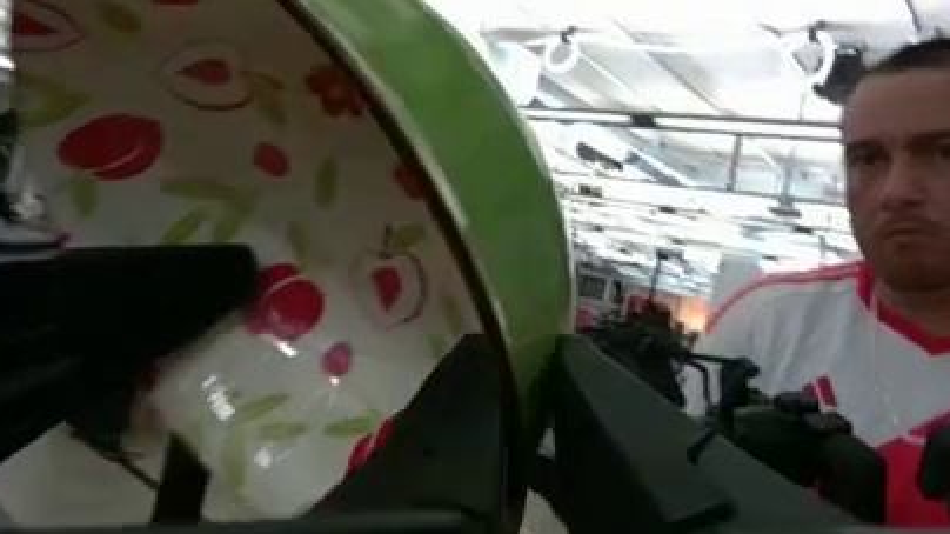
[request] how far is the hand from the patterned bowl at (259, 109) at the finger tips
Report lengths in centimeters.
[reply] 8.3 cm
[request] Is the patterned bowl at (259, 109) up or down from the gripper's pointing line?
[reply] up
